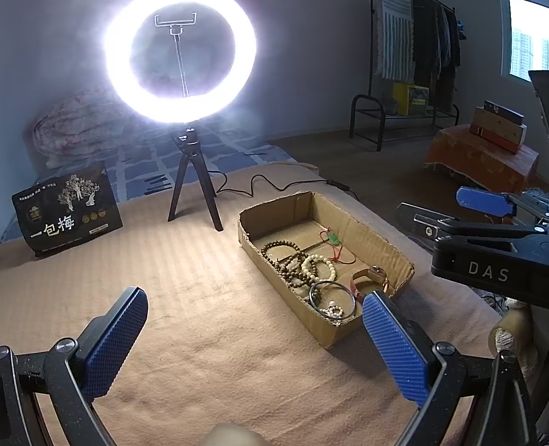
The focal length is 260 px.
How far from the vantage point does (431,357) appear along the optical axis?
0.066 metres

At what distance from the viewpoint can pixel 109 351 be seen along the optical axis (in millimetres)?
70

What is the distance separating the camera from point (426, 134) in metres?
2.283

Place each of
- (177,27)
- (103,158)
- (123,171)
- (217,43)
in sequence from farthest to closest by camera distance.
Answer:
(103,158) → (123,171) → (217,43) → (177,27)

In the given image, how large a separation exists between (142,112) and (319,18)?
1.881 meters

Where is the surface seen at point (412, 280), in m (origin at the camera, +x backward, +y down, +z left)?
(-0.401, 0.098, -0.236)

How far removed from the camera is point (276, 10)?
138.9cm

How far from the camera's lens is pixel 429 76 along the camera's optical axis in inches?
72.21

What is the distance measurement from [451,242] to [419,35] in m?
2.392

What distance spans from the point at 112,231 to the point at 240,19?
1.645ft

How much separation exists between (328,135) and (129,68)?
1934 millimetres

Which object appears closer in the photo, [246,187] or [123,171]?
[246,187]

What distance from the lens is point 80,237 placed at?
1.486ft

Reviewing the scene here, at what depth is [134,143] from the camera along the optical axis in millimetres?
1040

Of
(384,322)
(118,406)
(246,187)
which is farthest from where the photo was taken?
(246,187)

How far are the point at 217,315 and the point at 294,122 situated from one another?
6.215ft

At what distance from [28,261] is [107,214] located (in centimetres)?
23.6

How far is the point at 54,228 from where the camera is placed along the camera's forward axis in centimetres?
40.9

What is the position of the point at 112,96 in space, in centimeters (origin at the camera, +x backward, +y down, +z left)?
(-88.6, -55.0, 69.0)

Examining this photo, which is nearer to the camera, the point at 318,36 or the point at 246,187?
the point at 246,187

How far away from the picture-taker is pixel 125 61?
0.328 meters

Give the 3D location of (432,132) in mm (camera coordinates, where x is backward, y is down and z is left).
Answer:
(-2376, -960, -1733)

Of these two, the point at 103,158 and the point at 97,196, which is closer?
the point at 97,196
